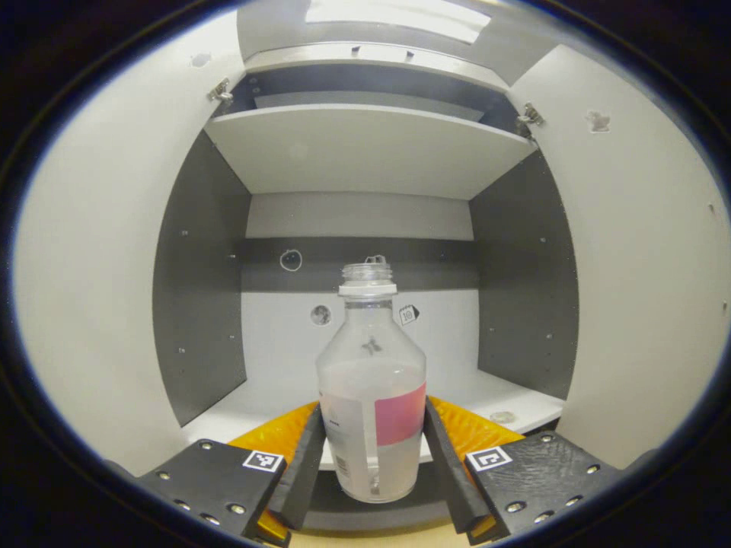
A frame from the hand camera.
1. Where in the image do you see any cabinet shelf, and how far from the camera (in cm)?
x=474, y=396, 34.1 cm
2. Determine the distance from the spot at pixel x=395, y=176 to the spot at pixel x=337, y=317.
32.9 cm
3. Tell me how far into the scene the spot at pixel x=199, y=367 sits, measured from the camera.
24.9 cm
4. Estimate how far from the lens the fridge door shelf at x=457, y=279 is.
can't see any fridge door shelf
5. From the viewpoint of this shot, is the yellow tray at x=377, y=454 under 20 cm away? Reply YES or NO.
not in frame
